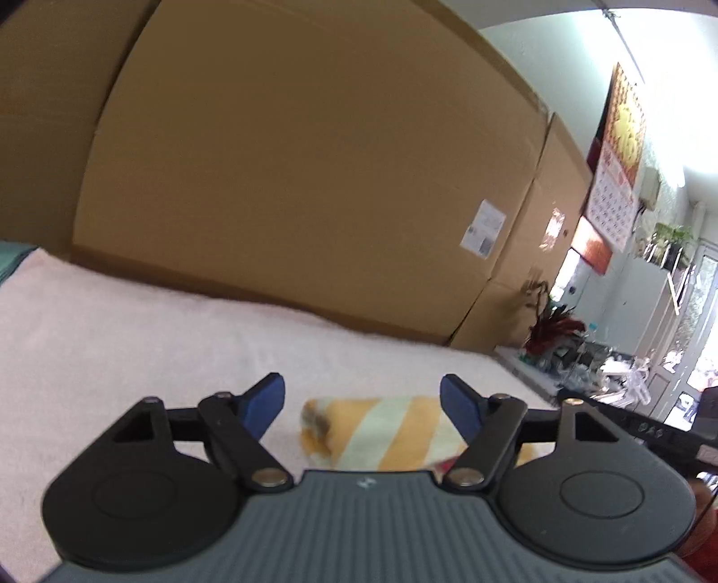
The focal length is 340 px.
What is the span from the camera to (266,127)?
33.5 centimetres

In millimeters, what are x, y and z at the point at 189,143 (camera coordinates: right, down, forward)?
(-199, -170, 300)

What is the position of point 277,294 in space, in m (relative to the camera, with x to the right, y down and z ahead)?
(-0.129, -0.005, 0.451)

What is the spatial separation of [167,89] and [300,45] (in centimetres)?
16.0

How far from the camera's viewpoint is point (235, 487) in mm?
55

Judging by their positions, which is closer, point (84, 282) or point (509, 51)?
point (84, 282)

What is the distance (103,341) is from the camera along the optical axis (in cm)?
20.4

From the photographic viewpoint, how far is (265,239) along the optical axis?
40.6 cm

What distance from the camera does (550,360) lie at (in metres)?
0.67

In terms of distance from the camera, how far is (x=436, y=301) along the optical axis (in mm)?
601

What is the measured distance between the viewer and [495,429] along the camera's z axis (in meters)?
0.08

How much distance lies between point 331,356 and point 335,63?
35.2 centimetres

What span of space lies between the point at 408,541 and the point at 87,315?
30.6 centimetres

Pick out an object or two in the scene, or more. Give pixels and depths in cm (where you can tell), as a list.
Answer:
- folded yellow-and-white striped garment [382,426]
- pink towel [135,341]: 22.8 cm

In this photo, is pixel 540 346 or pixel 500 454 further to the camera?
pixel 540 346

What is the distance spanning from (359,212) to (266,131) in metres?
0.17

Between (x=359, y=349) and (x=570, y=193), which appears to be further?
(x=570, y=193)

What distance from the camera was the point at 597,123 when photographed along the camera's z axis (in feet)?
2.24
